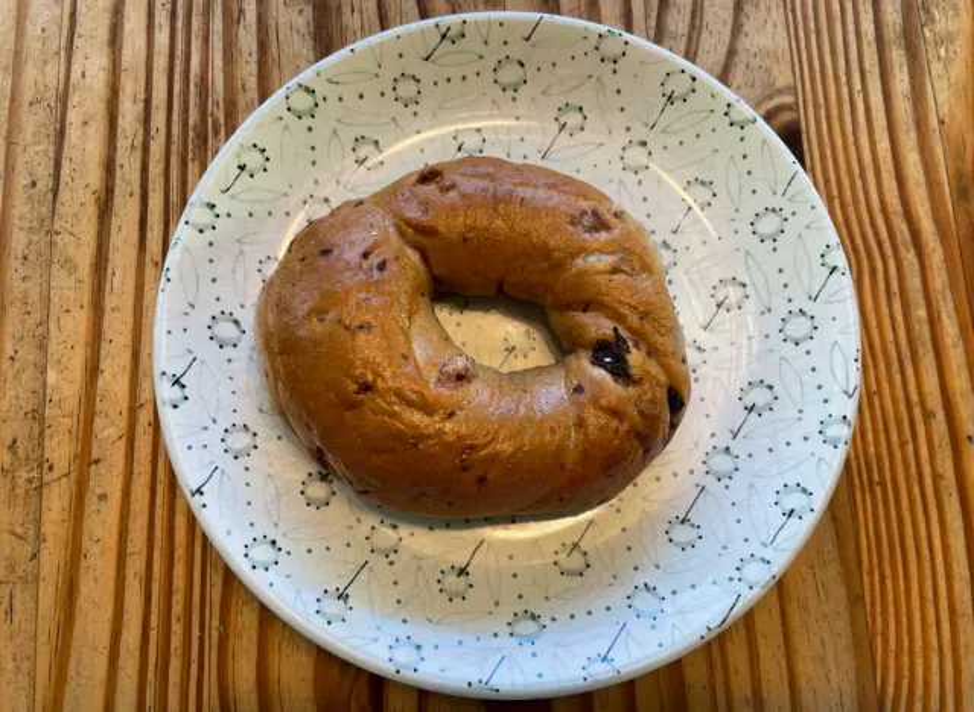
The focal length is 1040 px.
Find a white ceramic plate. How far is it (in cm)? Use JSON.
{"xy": [569, 562], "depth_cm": 28.1}
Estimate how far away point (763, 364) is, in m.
0.29
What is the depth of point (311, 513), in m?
0.28
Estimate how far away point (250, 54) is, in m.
0.32
